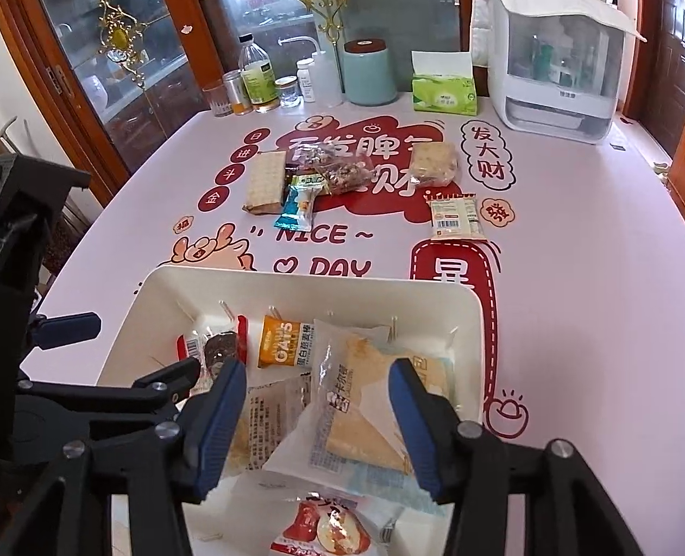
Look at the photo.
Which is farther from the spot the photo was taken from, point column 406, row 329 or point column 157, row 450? Point column 406, row 329.
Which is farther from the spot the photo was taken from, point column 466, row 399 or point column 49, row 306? Point column 49, row 306.
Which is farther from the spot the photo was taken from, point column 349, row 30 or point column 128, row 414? Point column 349, row 30.
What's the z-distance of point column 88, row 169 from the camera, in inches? 40.7in.
